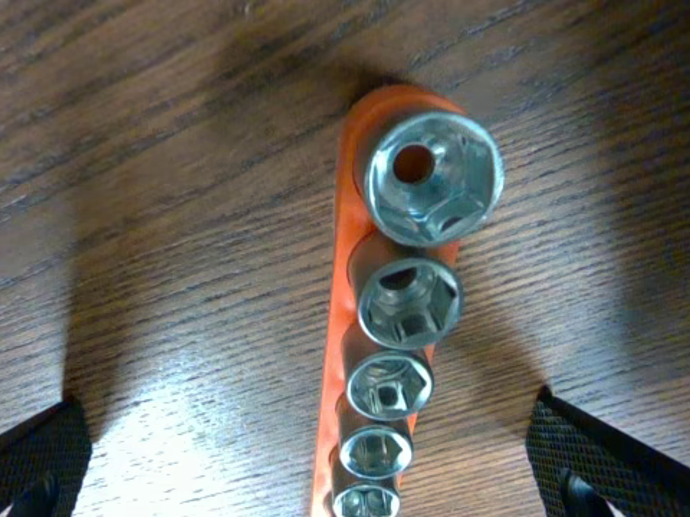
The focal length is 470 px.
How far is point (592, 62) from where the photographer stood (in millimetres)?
69

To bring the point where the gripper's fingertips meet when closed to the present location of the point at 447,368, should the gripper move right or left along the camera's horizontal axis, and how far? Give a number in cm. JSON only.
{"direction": "right", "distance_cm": 2.7}

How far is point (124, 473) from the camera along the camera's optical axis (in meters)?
0.099

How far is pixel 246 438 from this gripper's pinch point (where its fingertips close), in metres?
0.014

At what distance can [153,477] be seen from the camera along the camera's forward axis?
100 mm

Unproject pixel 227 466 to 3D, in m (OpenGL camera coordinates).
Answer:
(-0.026, -0.045, -0.099)

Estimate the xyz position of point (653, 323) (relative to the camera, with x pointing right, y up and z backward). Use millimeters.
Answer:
(57, -12, -90)

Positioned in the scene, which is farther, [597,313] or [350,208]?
[597,313]

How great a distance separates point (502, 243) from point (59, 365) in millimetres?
85

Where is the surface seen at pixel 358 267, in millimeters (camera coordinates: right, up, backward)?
(2, -1, -64)

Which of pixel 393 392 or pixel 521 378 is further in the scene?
pixel 521 378

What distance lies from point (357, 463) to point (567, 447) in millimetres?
38

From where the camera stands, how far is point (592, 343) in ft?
0.299

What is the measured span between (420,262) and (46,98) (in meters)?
0.059

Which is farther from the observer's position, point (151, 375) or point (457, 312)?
point (151, 375)

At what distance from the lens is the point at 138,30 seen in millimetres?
63

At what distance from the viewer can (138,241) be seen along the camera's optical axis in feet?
0.249

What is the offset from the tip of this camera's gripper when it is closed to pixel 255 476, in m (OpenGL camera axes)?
(-0.012, -0.014, -0.006)

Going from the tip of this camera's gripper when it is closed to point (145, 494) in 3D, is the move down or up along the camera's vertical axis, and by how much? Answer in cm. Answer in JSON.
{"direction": "down", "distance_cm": 2.0}

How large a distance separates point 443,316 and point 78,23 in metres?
0.065

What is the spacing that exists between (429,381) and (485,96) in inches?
1.69

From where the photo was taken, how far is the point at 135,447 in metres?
0.096

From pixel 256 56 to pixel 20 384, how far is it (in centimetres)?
7.7

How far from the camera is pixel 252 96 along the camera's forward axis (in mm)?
68

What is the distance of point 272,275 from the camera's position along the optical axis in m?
0.080
